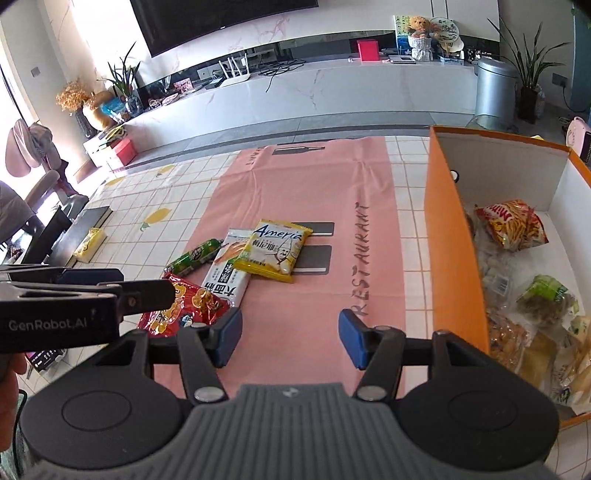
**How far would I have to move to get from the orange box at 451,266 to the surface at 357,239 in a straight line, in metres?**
roughly 0.149 metres

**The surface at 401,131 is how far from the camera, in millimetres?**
roughly 1300 millimetres

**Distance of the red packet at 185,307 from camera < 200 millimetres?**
no

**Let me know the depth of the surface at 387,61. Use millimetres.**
roughly 1290 millimetres

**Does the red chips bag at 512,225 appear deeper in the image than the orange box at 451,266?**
yes

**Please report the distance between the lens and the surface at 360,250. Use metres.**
roughly 0.322 metres

